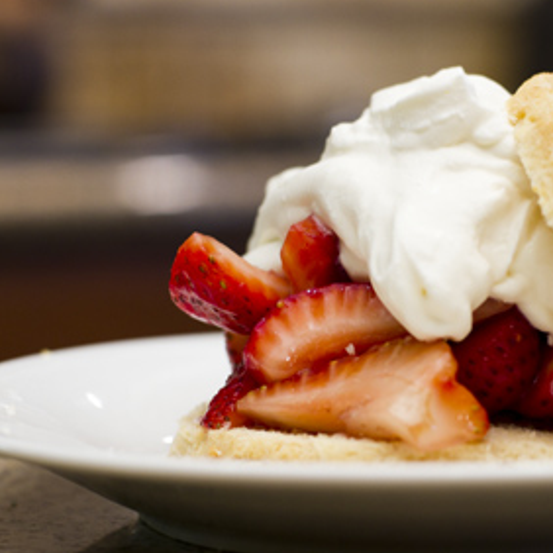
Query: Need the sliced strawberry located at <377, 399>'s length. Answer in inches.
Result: About 1.5 inches.
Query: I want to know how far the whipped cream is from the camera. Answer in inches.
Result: Close to 12.9 inches.
